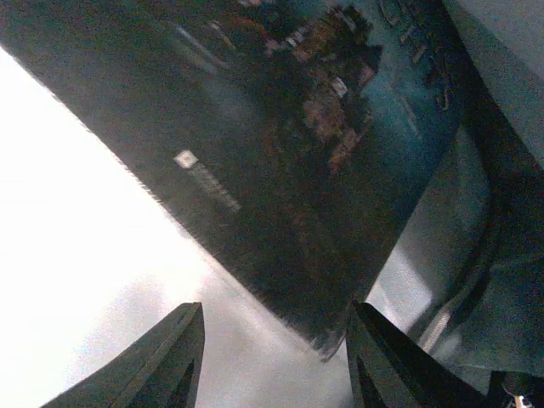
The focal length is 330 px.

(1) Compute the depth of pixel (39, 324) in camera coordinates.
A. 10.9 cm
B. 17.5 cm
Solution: A
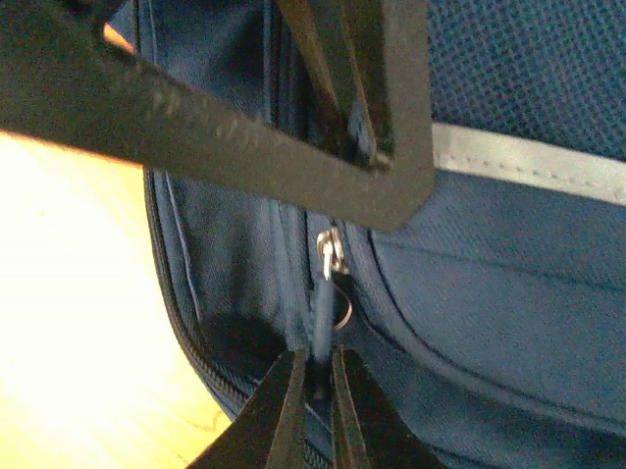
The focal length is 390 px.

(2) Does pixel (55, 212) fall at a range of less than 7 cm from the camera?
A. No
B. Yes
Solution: A
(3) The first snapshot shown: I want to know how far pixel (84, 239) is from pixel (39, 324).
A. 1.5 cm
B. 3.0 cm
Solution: B
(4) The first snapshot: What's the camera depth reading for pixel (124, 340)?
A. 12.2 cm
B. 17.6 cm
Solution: A
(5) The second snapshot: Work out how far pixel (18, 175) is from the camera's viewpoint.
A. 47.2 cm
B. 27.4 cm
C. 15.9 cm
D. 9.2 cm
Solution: C
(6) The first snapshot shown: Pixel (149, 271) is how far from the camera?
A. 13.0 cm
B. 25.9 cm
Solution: A
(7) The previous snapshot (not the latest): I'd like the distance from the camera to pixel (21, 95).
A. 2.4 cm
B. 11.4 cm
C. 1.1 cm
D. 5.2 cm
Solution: B
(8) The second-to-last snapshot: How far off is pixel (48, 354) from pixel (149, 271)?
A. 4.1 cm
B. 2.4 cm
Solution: A
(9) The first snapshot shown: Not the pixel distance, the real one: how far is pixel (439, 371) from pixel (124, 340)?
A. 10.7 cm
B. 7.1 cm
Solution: A
